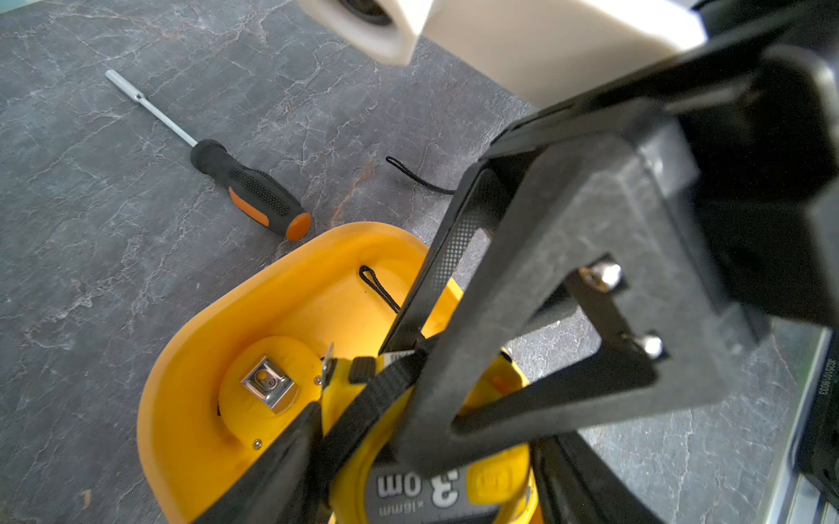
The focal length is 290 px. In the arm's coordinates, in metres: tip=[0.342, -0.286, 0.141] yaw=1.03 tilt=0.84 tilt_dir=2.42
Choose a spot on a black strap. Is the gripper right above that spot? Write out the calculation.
Black strap: pixel (391, 383)
Spot straight below the gripper: (424, 419)
Error right in the picture ≈ -0.013 m
Error up in the picture ≈ 0.011 m
Picture right, in the arm's axes = (cos(yaw), sin(yaw)) = (cos(1.03), sin(1.03)) = (0.515, 0.857)
Picture up, in the arm's axes = (-sin(yaw), cos(yaw)) = (-0.857, 0.515)
Move = error right · picture right + error up · picture up = -0.013 · (0.515, 0.857) + 0.011 · (-0.857, 0.515) = (-0.016, -0.005) m
New position = tip + move = (0.342, -0.286) + (-0.016, -0.005) = (0.326, -0.291) m
Distance to move = √((-0.016)² + (-0.005)²) = 0.017 m
Lined up (within 0.02 m)? 0.017 < 0.02, so yes
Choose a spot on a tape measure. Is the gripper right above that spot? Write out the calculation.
Tape measure: pixel (485, 492)
Spot straight below the gripper: (424, 419)
Error right in the picture ≈ 0.014 m
Error up in the picture ≈ -0.016 m
Picture right, in the arm's axes = (cos(yaw), sin(yaw)) = (cos(1.03), sin(1.03)) = (0.515, 0.857)
Picture up, in the arm's axes = (-sin(yaw), cos(yaw)) = (-0.857, 0.515)
Move = error right · picture right + error up · picture up = 0.014 · (0.515, 0.857) + (-0.016) · (-0.857, 0.515) = (0.021, 0.004) m
New position = tip + move = (0.342, -0.286) + (0.021, 0.004) = (0.363, -0.282) m
Distance to move = √(0.021² + 0.004²) = 0.021 m
Lined up (within 0.02 m)? 0.021 ≥ 0.02, so no
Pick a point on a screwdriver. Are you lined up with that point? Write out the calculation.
Screwdriver: pixel (260, 197)
Spot straight below the gripper: (424, 419)
Error right in the picture ≈ -0.097 m
Error up in the picture ≈ 0.119 m
Picture right, in the arm's axes = (cos(yaw), sin(yaw)) = (cos(1.03), sin(1.03)) = (0.515, 0.857)
Picture up, in the arm's axes = (-sin(yaw), cos(yaw)) = (-0.857, 0.515)
Move = error right · picture right + error up · picture up = -0.097 · (0.515, 0.857) + 0.119 · (-0.857, 0.515) = (-0.152, -0.022) m
New position = tip + move = (0.342, -0.286) + (-0.152, -0.022) = (0.190, -0.308) m
Distance to move = √((-0.152)² + (-0.022)²) = 0.154 m
Lined up (within 0.02 m)? 0.154 ≥ 0.02, so no
